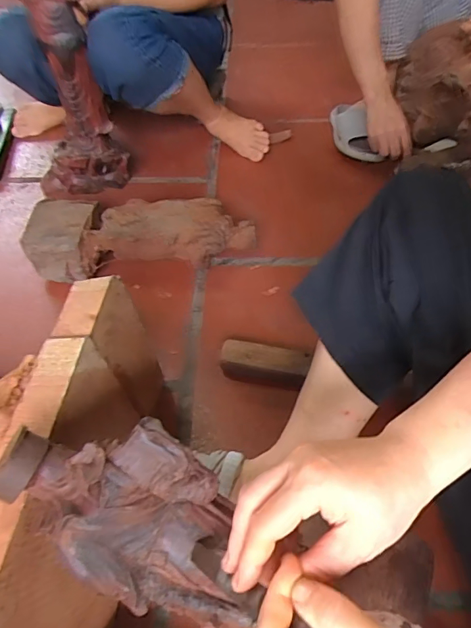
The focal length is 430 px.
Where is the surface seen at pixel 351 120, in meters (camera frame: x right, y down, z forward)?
(0.272, -0.454, 1.017)

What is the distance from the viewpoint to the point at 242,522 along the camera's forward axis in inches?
10.94

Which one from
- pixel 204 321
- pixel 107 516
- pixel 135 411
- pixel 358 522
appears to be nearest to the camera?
pixel 358 522

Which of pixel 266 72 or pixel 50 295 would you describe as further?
pixel 266 72

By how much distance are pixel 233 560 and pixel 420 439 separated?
0.145m

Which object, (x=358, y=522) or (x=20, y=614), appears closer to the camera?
(x=358, y=522)

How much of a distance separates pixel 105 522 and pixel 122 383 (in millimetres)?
207

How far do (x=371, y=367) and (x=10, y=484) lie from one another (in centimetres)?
33.6

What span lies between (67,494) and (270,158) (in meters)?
0.861

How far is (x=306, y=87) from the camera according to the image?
4.246ft

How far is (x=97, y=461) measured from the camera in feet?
1.007

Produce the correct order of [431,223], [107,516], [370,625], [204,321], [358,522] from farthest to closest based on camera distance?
1. [204,321]
2. [431,223]
3. [107,516]
4. [358,522]
5. [370,625]

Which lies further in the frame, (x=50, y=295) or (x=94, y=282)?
(x=50, y=295)

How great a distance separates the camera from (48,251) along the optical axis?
2.301 feet

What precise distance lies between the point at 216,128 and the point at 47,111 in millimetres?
426

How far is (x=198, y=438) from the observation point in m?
0.583

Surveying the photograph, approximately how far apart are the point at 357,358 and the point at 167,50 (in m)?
0.634

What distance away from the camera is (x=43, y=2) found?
2.230ft

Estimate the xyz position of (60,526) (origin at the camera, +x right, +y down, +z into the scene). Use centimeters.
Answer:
(-11.6, 14.1, 28.7)

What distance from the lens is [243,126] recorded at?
39.30 inches

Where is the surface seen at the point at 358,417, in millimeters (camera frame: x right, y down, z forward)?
(131, 110, 460)

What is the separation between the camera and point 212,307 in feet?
2.405

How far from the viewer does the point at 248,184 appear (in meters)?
0.959
